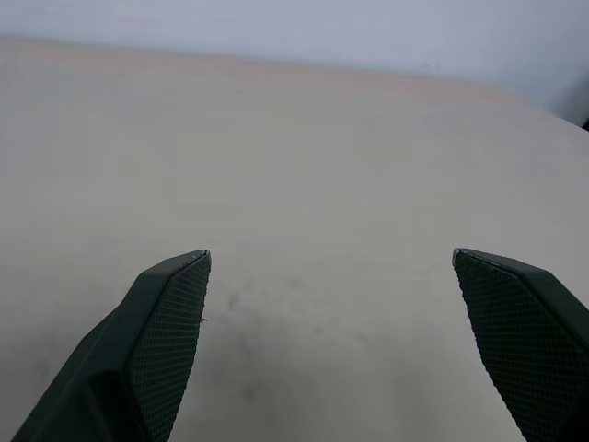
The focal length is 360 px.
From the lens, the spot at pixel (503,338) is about 7.9 cm away.
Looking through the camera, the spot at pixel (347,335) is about 16.3 cm away.
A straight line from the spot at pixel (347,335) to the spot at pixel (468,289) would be 7.8 cm long.
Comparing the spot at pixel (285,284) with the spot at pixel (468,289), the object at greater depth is the spot at pixel (285,284).
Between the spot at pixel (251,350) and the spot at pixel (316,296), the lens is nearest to the spot at pixel (251,350).
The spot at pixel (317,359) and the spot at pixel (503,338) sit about 8.7 cm from each other.
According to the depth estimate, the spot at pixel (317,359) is 15.2 cm from the camera.
